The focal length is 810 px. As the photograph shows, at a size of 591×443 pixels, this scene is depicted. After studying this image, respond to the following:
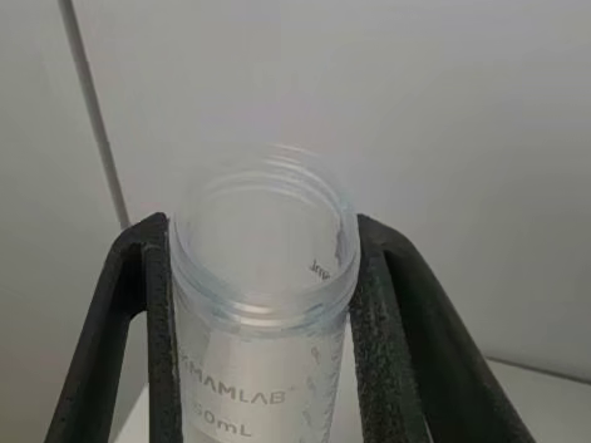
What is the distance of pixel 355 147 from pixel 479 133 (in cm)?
4.9

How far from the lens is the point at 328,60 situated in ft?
1.01

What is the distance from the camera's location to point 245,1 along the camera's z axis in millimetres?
300

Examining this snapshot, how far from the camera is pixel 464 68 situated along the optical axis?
29.5cm

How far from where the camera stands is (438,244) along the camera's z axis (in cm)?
36.2

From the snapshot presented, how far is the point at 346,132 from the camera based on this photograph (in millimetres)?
331

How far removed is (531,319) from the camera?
0.38 m

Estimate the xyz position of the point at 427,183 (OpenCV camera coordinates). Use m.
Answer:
(0.052, -0.015, 0.338)

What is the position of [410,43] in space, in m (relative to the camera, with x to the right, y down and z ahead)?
(0.039, -0.062, 0.294)

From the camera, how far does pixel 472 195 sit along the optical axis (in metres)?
0.34

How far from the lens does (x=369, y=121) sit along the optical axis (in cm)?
32.4

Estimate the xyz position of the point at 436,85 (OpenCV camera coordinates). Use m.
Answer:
(0.049, -0.049, 0.304)

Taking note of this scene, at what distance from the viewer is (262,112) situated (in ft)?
1.10
